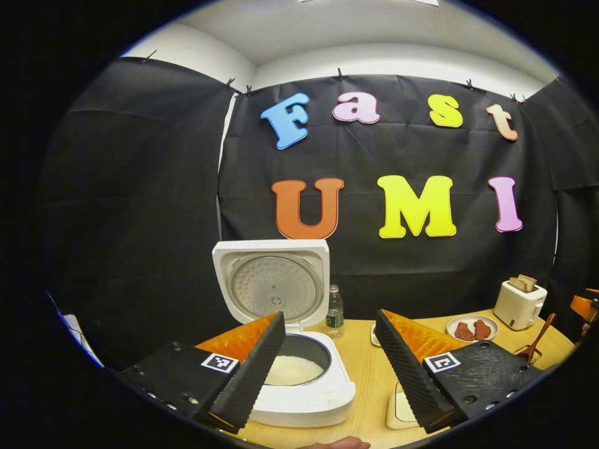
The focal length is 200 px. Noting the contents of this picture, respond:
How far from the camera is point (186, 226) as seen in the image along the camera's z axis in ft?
2.512

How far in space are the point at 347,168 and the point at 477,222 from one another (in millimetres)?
631

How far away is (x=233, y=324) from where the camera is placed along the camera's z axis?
90.6cm

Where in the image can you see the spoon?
(538, 340)

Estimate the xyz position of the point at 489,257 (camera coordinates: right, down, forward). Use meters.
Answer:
(0.797, 0.161, 0.548)

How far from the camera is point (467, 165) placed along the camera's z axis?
600 mm

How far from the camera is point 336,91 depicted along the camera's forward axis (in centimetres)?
79.7

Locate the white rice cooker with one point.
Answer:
(307,399)

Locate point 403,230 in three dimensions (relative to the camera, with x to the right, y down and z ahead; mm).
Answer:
(415, 26, 722)

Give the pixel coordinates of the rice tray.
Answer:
[397,408]

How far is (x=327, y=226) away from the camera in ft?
2.681

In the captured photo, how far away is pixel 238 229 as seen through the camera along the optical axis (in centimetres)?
91.1

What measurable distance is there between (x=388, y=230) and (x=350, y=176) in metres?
0.300

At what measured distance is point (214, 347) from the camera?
8.4cm

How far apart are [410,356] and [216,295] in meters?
0.970

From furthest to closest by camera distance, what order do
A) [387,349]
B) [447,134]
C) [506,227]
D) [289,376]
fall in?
[447,134] > [506,227] > [289,376] > [387,349]

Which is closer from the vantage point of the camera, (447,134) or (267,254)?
(267,254)

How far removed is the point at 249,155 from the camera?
914 mm

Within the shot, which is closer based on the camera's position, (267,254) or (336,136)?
(267,254)

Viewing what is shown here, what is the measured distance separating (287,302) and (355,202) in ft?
1.794
